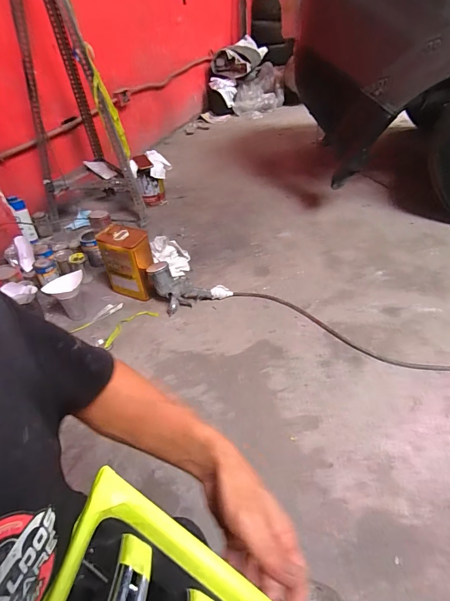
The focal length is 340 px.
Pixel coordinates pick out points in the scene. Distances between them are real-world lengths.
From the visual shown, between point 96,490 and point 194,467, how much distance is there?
0.125 metres

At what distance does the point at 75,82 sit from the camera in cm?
161.4

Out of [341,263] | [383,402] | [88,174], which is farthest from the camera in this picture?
[88,174]

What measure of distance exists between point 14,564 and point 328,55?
1.977 m

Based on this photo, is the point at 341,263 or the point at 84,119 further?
the point at 84,119

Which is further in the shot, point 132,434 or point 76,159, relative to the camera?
point 76,159

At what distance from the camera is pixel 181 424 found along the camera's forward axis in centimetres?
35.9

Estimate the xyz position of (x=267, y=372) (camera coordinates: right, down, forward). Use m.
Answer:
(0.125, 0.214, 0.999)

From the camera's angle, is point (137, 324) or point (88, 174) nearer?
point (137, 324)

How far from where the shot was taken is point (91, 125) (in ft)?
5.792

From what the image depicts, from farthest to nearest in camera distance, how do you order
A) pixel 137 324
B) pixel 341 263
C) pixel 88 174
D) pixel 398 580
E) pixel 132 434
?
1. pixel 88 174
2. pixel 341 263
3. pixel 137 324
4. pixel 398 580
5. pixel 132 434

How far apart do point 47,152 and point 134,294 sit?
33.32 inches

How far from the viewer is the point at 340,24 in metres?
1.388

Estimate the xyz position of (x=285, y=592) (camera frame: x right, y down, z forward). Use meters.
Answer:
(0.051, 0.248, 0.287)

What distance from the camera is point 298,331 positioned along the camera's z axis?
3.644 ft

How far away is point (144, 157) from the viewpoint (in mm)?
1770

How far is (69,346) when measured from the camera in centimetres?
28.8

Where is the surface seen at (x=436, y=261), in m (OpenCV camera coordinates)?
(0.840, -0.155, 1.339)

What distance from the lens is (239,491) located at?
30.3 centimetres

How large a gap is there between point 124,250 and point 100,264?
1.078 feet

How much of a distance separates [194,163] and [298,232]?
107.7 centimetres

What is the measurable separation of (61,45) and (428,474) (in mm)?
2056

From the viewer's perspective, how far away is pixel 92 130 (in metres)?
1.767
